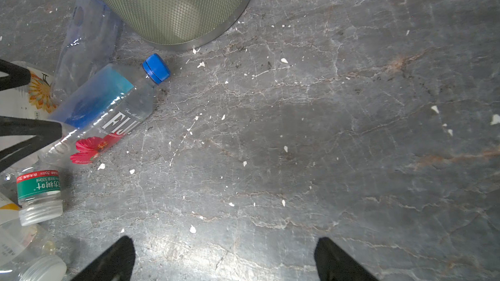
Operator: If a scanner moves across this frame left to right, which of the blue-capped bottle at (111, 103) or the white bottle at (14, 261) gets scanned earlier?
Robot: The white bottle
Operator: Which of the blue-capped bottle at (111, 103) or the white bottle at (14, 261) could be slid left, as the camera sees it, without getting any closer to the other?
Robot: The white bottle
